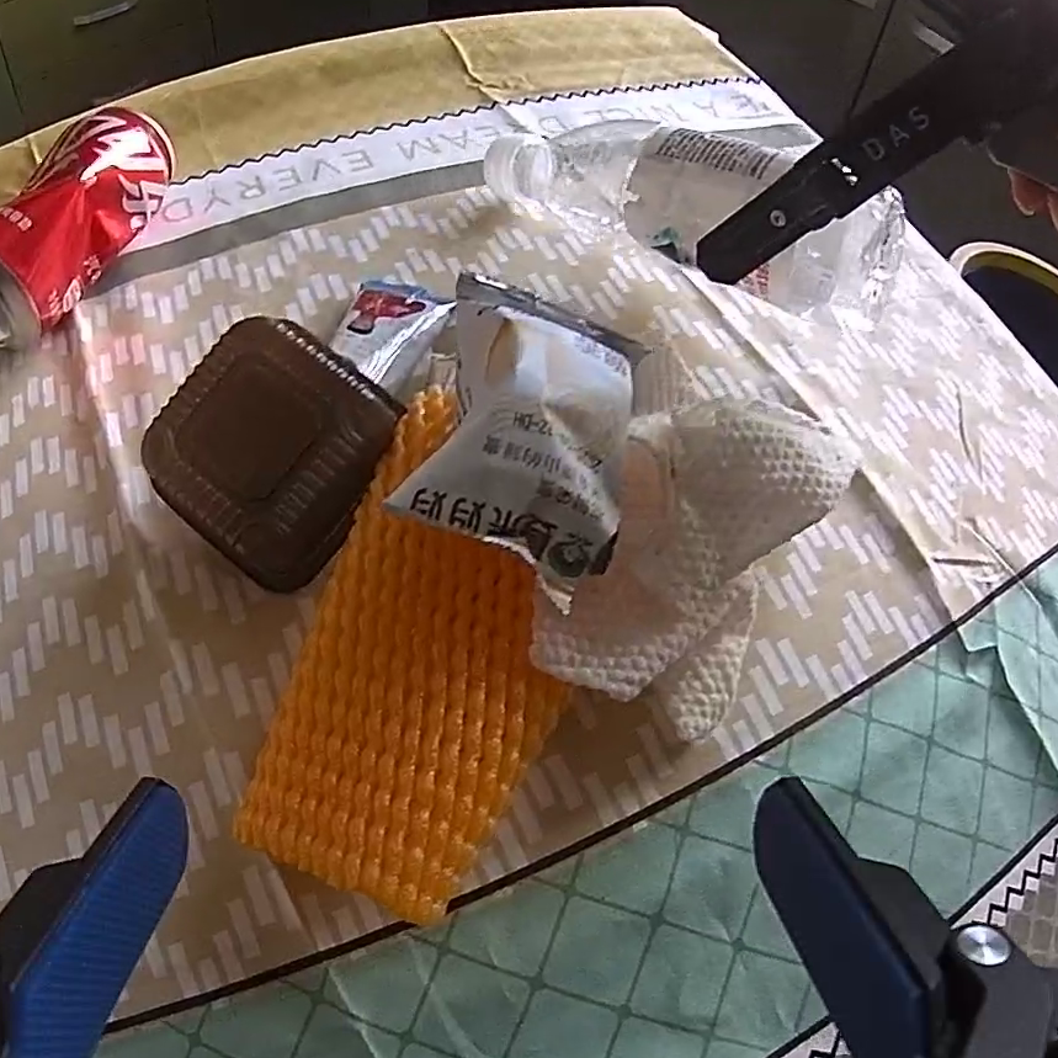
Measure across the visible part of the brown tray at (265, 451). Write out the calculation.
Actual size ≈ 6.3 cm
Edge pixels: (202, 539), (348, 359)
Size in the image = sqrt((348 - 202)^2 + (539 - 359)^2) = 232 px
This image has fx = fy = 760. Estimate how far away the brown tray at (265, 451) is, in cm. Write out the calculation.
Distance = focal length * actual size / size in the image = 760 * 6.3 / 232 = 20.6 cm
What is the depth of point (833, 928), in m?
0.083
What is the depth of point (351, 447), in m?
0.197
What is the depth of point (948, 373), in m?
0.284
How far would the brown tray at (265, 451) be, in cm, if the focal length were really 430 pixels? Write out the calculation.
Distance = focal length * actual size / size in the image = 430 * 6.3 / 232 = 11.7 cm
